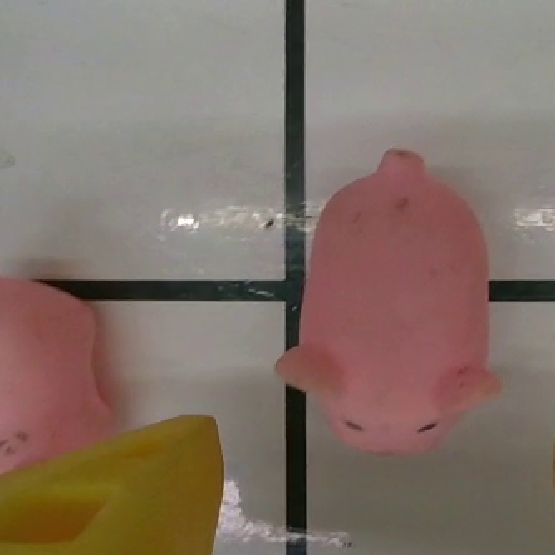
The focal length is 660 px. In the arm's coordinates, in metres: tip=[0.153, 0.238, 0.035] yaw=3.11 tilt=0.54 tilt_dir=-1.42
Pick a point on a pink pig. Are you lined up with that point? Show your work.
Pink pig: at (394, 299)
Where the gripper would land: (390, 436)
Offset right in the image ≈ 0.001 m
Offset up in the image ≈ 0.021 m
Image right, in the arm's axes = (cos(yaw), sin(yaw)) = (cos(3.11), sin(3.11)) = (-1.000, 0.032)
Image up, in the arm's axes = (-sin(yaw), cos(yaw)) = (-0.032, -1.000)
Move = offset right * image right + offset up * image up = 0.001 * (-1.000, 0.032) + 0.021 * (-0.032, -1.000) = (-0.002, -0.021) m
New position = tip + move = (0.153, 0.238) + (-0.002, -0.021) = (0.151, 0.217) m
Distance to move = sqrt((-0.002)^2 + (-0.021)^2) = 0.021 m
Lined up (within 0.02 m)? 0.021 >= 0.02, so no
